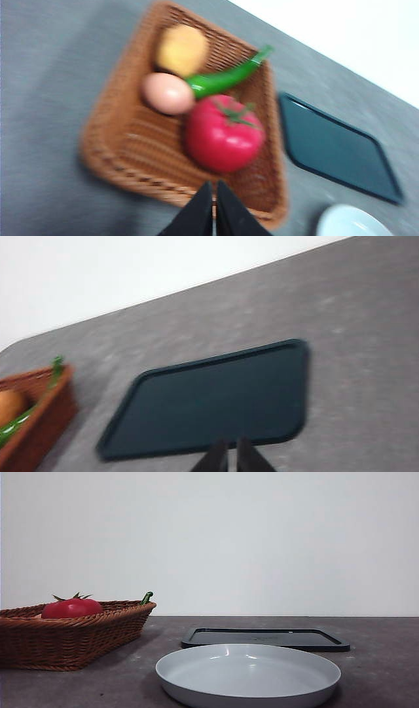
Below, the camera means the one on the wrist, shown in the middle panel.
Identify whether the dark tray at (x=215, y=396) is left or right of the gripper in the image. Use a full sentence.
For alignment with the dark tray at (x=215, y=396), the direction of travel is left.
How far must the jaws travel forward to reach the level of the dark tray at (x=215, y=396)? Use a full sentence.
Measured along the approach axis, the fingertips are short of the dark tray at (x=215, y=396) by 32.3 centimeters.
